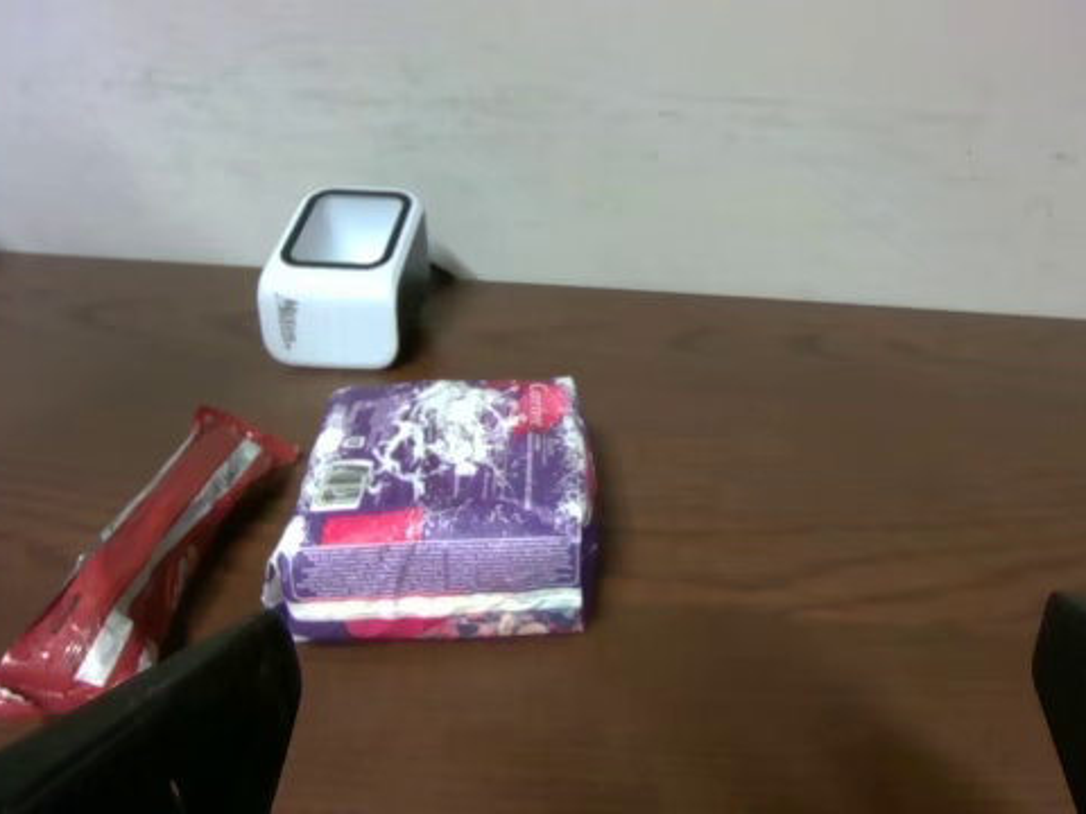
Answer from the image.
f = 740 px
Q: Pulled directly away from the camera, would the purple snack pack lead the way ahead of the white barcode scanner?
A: no
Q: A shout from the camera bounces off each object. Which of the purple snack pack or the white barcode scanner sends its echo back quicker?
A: the purple snack pack
